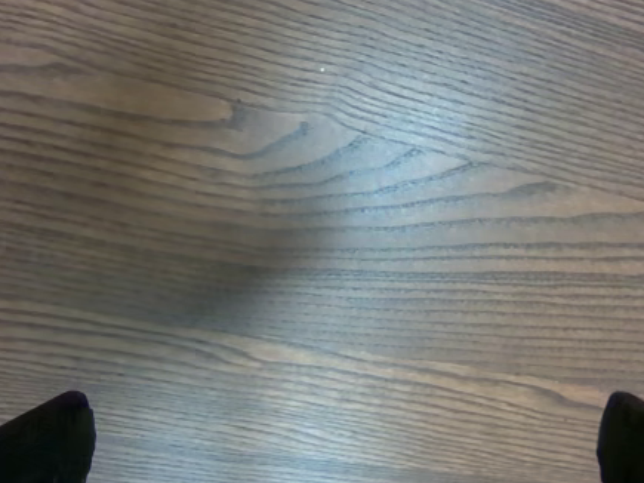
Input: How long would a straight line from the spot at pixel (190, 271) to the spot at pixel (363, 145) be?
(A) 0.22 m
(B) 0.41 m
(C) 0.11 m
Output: C
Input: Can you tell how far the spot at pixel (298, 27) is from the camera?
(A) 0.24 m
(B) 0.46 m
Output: A
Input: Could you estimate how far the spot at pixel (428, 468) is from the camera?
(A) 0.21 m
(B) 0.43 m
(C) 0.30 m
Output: C
